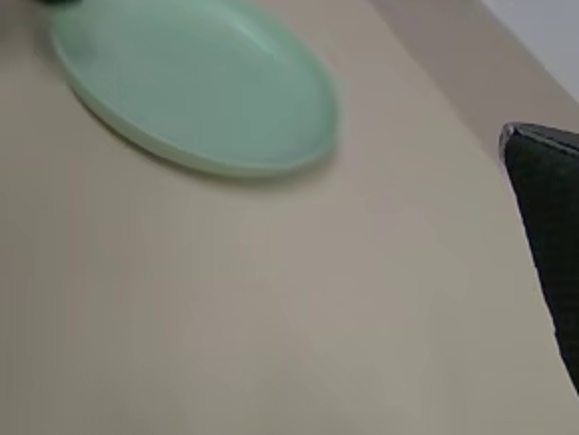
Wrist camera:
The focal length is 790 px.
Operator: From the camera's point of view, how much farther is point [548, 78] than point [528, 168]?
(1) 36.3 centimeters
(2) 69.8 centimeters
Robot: (2) 69.8 centimeters
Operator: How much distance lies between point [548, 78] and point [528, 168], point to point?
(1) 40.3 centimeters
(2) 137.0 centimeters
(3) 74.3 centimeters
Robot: (3) 74.3 centimeters
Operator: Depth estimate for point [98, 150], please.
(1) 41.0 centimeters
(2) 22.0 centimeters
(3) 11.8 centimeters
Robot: (1) 41.0 centimeters
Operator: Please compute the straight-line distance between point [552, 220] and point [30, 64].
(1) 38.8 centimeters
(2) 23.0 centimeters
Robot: (1) 38.8 centimeters
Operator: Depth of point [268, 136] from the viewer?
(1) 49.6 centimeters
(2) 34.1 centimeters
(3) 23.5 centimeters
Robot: (1) 49.6 centimeters
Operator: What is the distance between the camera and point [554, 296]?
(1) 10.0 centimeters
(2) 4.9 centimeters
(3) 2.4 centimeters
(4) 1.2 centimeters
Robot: (1) 10.0 centimeters
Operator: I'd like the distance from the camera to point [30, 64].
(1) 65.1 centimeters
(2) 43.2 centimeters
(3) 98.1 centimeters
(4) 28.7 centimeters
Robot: (2) 43.2 centimeters
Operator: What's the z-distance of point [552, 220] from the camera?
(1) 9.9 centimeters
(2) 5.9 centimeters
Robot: (1) 9.9 centimeters
